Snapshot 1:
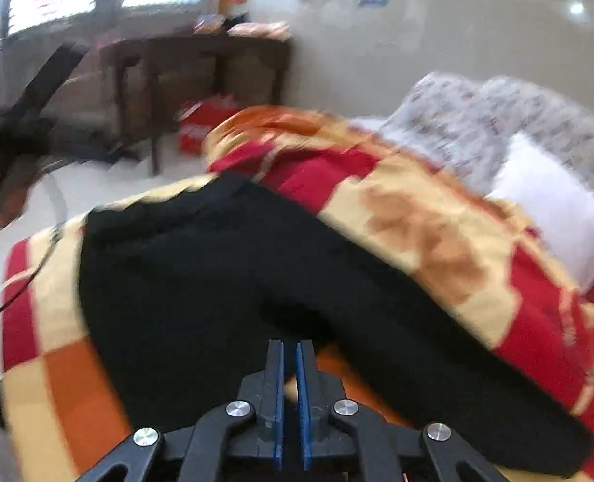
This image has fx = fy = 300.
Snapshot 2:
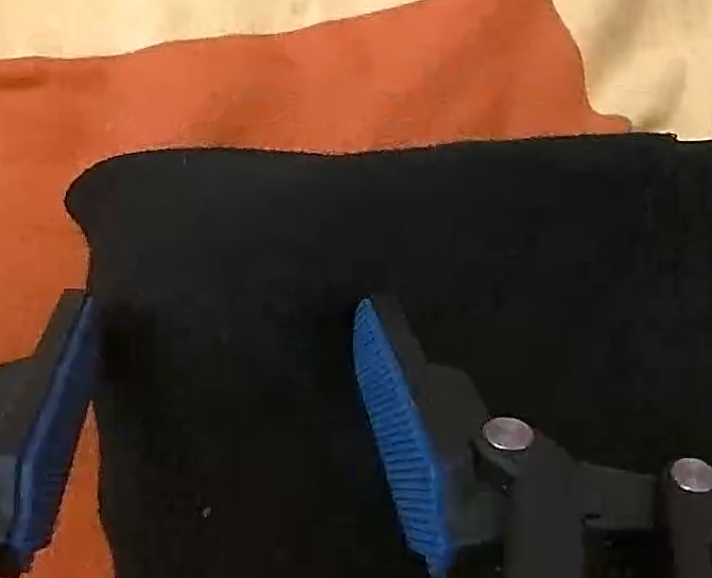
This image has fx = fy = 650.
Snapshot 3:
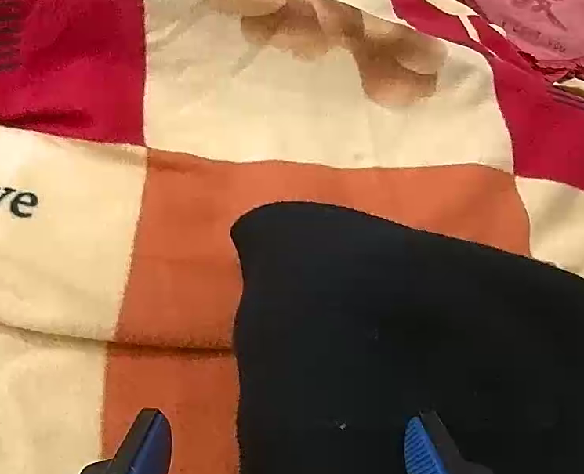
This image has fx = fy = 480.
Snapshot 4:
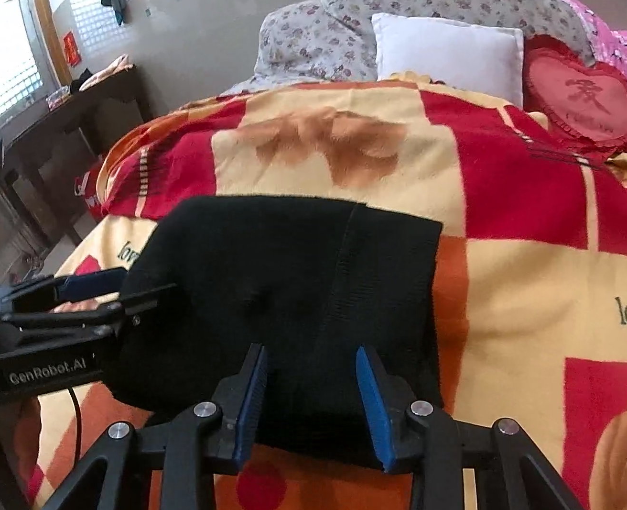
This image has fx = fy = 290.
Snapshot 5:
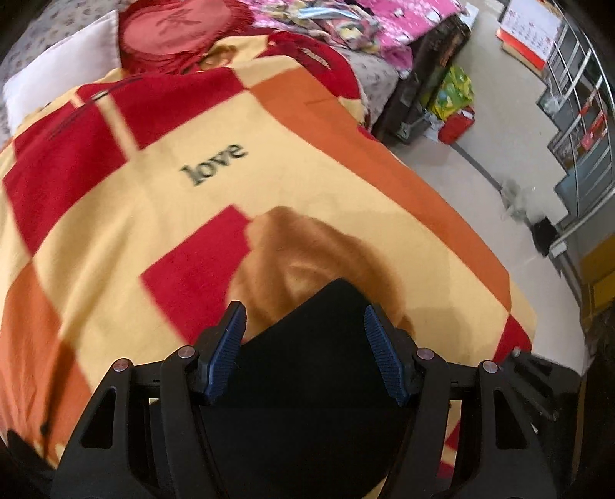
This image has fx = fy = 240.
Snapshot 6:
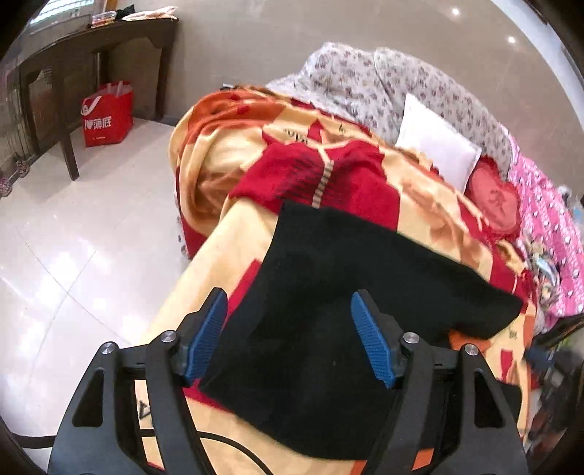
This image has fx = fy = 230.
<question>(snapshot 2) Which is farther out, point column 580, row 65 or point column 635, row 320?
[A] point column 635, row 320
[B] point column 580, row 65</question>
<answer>B</answer>
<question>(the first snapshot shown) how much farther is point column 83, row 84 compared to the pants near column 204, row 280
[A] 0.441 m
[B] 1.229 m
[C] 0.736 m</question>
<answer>B</answer>
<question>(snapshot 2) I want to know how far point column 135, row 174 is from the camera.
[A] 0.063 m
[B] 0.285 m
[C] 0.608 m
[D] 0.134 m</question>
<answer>D</answer>
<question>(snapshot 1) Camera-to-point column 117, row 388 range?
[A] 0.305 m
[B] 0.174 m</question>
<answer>B</answer>
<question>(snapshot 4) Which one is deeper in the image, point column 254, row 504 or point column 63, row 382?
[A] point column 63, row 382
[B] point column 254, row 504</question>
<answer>B</answer>
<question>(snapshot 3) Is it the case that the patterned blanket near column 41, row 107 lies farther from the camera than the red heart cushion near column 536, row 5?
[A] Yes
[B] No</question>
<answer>B</answer>
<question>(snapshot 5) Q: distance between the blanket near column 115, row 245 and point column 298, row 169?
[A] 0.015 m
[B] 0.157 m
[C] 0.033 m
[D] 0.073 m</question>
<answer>B</answer>
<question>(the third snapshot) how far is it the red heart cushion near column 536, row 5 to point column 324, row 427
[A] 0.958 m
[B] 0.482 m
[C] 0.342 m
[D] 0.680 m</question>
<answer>A</answer>
